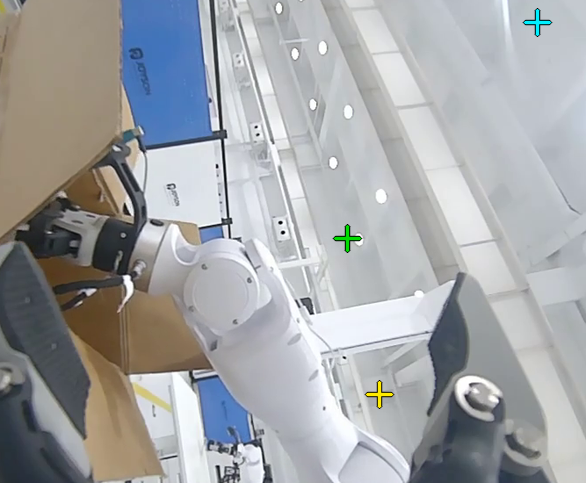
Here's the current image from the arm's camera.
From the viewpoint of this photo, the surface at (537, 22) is 4.52 m away.
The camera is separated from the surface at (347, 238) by 6.94 m.
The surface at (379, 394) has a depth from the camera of 6.75 m.
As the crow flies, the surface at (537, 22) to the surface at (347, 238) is 3.66 m.
